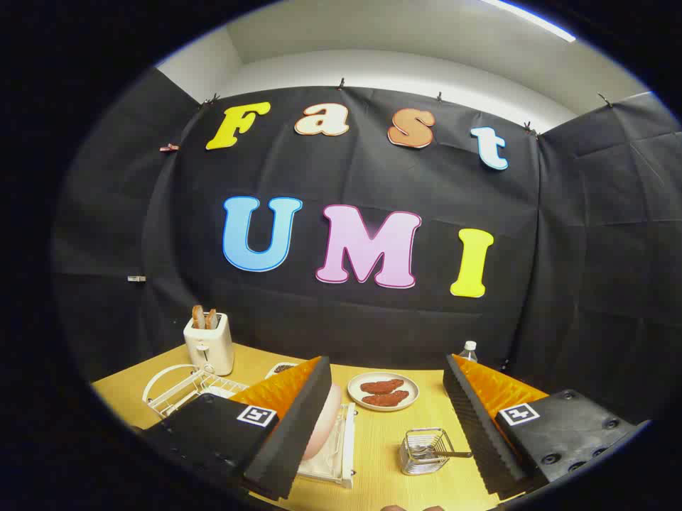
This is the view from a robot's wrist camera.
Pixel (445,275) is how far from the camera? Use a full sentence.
From the lens, pixel (445,275) is about 763 millimetres away.

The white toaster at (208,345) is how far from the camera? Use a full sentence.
From the lens, the white toaster at (208,345) is about 503 millimetres away.

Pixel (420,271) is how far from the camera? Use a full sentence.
From the lens, pixel (420,271) is about 765 millimetres away.

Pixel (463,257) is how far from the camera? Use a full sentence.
From the lens, pixel (463,257) is about 765 millimetres away.

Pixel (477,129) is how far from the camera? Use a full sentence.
From the lens, pixel (477,129) is about 787 millimetres away.

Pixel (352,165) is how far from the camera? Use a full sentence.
From the lens, pixel (352,165) is about 796 millimetres away.

